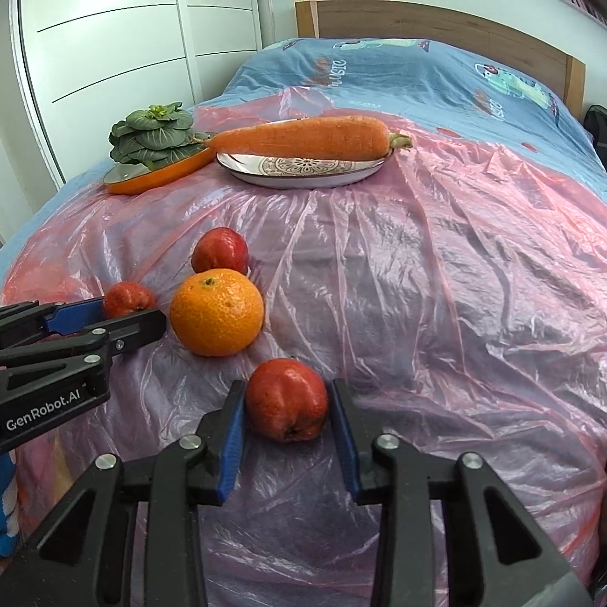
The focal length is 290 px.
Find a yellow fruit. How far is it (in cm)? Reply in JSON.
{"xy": [217, 308], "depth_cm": 12.0}
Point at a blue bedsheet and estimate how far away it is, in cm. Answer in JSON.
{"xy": [432, 91], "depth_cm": 56.4}
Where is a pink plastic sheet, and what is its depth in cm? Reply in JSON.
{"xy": [489, 308], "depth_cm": 11.8}
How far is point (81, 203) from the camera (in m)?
0.276
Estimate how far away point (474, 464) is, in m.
0.060
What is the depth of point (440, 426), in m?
0.097
